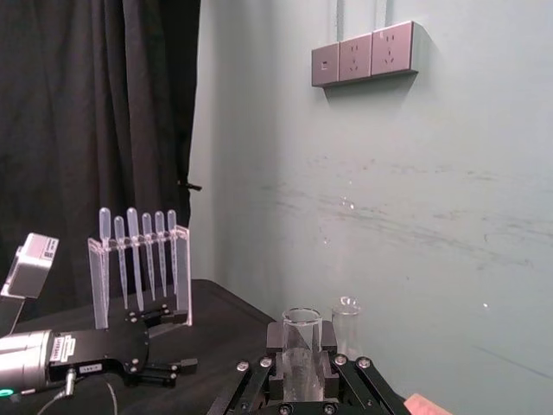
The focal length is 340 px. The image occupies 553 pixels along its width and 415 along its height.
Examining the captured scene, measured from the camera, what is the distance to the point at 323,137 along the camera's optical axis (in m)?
0.879

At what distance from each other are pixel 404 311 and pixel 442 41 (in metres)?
0.554

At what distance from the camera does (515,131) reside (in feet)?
1.815

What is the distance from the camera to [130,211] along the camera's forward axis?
0.556m

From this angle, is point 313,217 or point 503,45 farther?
point 313,217

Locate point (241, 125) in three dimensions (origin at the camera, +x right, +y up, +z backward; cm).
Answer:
(-13.1, 29.7, -115.9)

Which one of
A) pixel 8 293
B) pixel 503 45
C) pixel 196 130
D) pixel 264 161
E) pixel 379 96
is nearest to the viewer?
pixel 8 293

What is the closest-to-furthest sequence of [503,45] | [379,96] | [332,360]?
[332,360], [503,45], [379,96]

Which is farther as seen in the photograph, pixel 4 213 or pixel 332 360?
pixel 4 213

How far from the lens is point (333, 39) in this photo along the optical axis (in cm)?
80.6

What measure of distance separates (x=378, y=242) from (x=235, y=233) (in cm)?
62.1

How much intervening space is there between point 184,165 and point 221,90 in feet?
0.998

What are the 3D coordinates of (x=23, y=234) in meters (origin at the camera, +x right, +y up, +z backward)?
(-0.790, -0.067, -1.039)

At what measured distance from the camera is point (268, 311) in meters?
1.163

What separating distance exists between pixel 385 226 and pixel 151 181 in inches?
23.59

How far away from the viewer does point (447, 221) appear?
2.156ft

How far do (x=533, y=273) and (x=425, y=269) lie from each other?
0.618 ft

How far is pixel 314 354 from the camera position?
0.489 ft

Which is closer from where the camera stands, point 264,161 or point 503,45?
point 503,45

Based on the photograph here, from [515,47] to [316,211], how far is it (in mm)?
544

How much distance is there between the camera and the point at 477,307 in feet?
2.068

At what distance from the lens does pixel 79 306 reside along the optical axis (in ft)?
3.770

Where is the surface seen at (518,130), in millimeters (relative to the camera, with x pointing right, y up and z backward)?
(390, 134, -550)
